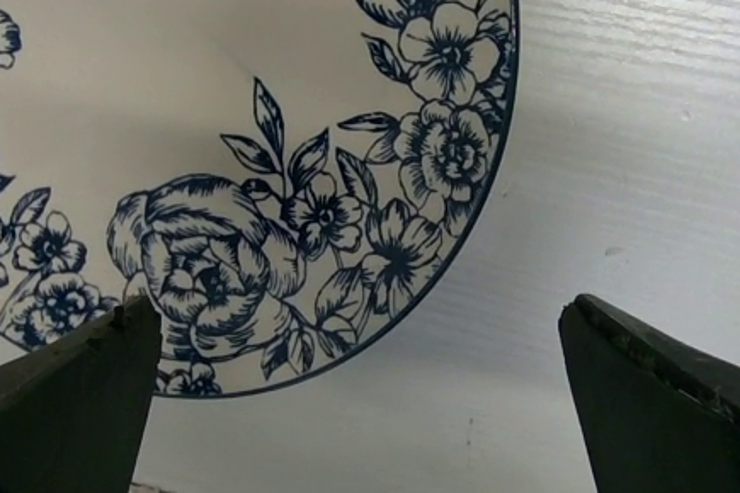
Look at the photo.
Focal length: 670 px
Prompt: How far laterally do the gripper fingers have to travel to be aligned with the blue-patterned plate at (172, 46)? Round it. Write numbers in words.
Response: Left: six centimetres

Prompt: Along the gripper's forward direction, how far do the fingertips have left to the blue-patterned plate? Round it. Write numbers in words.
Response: Nine centimetres

